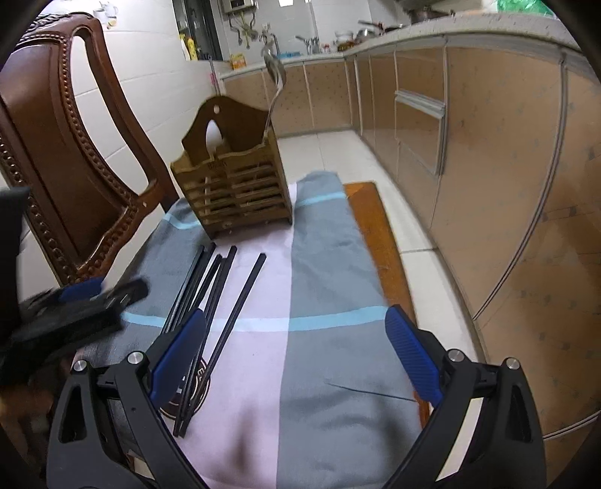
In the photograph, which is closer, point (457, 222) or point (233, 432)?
point (233, 432)

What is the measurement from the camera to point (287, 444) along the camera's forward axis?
0.128 meters

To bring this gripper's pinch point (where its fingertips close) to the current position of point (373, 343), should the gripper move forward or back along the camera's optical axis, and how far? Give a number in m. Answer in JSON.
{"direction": "forward", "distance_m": 0.047}

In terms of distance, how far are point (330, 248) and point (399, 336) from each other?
187mm

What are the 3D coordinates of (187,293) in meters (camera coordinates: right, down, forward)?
(-0.145, 0.064, 0.278)

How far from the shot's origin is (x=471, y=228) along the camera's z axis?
504mm

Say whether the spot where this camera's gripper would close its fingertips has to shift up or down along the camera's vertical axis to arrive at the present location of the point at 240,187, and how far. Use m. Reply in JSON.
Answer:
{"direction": "up", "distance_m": 0.112}

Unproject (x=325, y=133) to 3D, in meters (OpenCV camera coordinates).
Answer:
(0.266, -1.055, 2.017)

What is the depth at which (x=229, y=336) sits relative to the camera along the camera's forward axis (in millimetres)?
220

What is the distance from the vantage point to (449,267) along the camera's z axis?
26.21 inches

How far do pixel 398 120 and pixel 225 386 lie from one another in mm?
1099

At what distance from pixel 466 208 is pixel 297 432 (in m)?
0.659

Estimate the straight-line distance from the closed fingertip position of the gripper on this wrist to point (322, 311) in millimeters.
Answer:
95

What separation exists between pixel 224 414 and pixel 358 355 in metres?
0.128

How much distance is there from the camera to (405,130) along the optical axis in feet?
2.692

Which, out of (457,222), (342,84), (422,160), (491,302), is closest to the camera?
(491,302)

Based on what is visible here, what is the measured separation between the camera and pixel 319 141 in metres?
1.888

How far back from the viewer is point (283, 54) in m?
1.624

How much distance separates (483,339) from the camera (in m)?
0.435

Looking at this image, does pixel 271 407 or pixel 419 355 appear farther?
pixel 271 407

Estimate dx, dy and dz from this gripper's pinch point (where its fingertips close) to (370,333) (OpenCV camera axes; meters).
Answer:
(0.063, 0.041, 0.055)

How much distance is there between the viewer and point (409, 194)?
95.1cm

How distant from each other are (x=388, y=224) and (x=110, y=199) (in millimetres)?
433

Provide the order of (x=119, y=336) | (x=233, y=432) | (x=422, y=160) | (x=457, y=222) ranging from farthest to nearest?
1. (x=422, y=160)
2. (x=457, y=222)
3. (x=119, y=336)
4. (x=233, y=432)

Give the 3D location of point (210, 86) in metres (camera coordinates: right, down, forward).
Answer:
(-0.695, -1.265, 1.439)

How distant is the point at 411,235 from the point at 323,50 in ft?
6.220

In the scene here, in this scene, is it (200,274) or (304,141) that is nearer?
(200,274)
